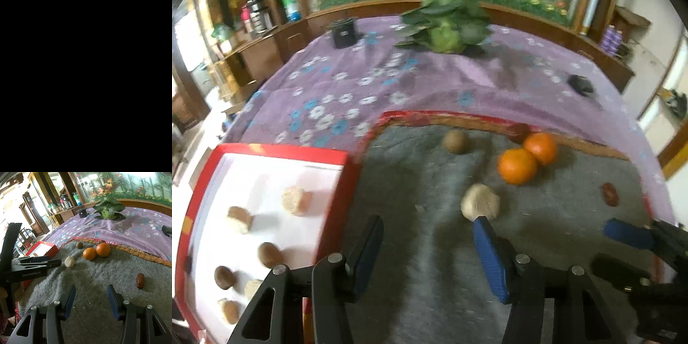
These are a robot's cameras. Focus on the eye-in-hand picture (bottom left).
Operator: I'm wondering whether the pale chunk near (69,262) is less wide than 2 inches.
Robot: yes
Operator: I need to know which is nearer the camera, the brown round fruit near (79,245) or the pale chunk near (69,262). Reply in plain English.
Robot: Of the pale chunk near (69,262) and the brown round fruit near (79,245), the one nearer the lens is the pale chunk.
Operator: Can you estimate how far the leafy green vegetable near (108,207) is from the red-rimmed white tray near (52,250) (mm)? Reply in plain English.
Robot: The vector from the red-rimmed white tray near (52,250) to the leafy green vegetable near (108,207) has a length of 291 millimetres.
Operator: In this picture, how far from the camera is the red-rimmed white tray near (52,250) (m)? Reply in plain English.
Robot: The red-rimmed white tray near (52,250) lies at roughly 0.258 metres from the camera.
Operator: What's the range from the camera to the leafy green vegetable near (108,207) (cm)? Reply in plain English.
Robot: The estimated depth of the leafy green vegetable near (108,207) from the camera is 28.3 centimetres.
